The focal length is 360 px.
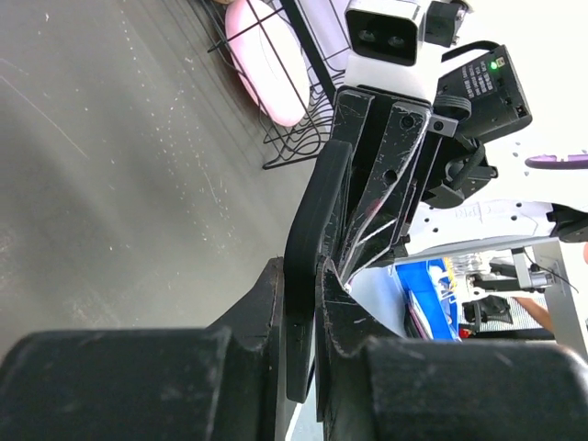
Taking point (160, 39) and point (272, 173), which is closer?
point (160, 39)

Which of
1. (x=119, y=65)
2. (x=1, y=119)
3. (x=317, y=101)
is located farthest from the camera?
(x=317, y=101)

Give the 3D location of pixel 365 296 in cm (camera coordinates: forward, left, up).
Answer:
(75.9, -14.1, -15.9)

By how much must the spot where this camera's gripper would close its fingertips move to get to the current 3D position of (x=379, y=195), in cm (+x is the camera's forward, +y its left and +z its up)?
(6.6, -4.8, 3.5)

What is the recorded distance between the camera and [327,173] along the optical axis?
137mm

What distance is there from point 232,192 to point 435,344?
43.9 centimetres

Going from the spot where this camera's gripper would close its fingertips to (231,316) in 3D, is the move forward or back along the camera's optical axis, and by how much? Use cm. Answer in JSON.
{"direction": "back", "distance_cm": 6.2}

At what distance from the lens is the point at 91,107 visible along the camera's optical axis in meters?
0.311

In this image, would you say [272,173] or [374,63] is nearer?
[374,63]

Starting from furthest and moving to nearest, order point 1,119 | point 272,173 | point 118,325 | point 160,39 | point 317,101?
point 317,101 > point 272,173 > point 160,39 > point 118,325 > point 1,119

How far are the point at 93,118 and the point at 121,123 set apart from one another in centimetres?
2.8

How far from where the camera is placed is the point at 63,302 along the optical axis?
0.260 metres

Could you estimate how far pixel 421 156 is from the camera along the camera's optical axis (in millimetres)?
241

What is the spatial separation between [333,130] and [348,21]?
0.062m

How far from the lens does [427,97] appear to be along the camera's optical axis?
0.713 ft

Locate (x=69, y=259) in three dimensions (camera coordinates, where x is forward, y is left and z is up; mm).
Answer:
(270, 174, -29)

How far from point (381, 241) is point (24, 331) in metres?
0.248

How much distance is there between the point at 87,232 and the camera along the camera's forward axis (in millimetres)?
286

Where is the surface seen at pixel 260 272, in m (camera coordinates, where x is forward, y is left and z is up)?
(0.473, 0.050, -0.068)

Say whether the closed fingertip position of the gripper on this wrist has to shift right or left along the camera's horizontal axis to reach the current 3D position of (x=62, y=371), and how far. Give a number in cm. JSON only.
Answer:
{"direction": "left", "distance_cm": 2.2}

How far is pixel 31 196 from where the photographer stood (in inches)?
10.10

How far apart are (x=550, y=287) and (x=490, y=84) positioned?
1.005 m

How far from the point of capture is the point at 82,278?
275 millimetres

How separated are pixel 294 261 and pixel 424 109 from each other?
13.9 cm

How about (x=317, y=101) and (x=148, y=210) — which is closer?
(x=148, y=210)

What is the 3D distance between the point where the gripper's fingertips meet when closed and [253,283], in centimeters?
31.7

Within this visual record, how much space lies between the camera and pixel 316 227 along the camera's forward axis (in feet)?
0.394
